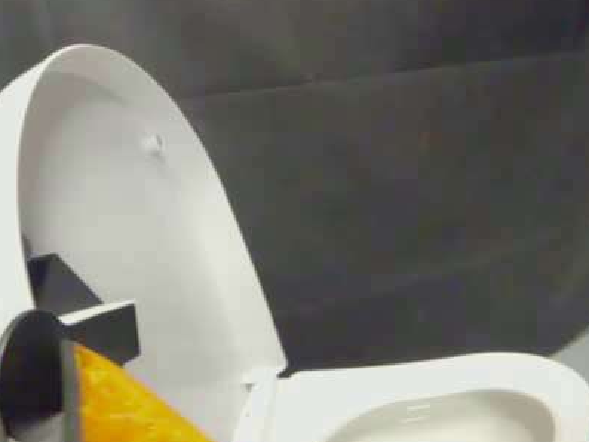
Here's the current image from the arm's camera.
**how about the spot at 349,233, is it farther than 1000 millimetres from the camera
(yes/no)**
no

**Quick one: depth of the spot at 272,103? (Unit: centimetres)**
63.5 centimetres

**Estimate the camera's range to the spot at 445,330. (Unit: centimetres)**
86.5 centimetres

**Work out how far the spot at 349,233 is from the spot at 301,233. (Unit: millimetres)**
76 millimetres

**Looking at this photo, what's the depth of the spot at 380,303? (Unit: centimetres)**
79.5 centimetres

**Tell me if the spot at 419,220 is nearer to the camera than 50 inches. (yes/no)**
yes

